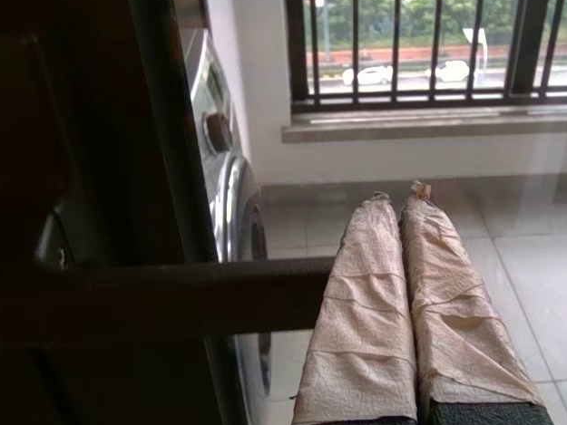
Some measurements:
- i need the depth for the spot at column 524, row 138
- approx. 1.999 m
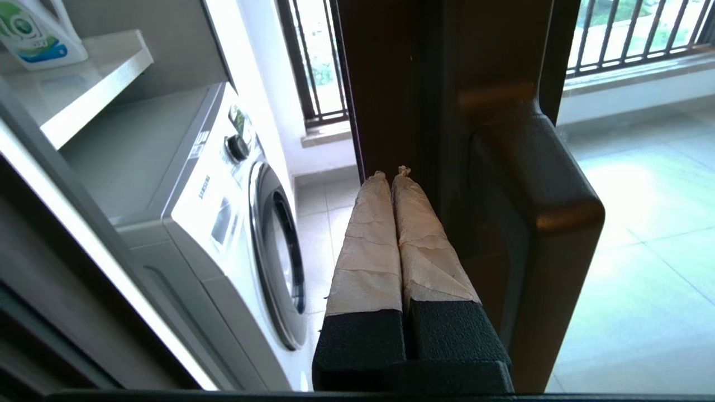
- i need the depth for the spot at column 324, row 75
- approx. 1.859 m
